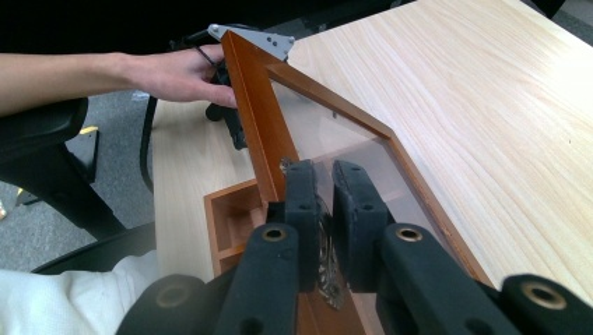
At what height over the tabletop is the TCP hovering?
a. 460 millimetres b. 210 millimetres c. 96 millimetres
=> b
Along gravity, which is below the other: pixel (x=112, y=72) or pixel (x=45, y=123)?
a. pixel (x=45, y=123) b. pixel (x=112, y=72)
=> a
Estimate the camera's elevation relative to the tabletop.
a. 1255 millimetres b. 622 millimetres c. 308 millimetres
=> c
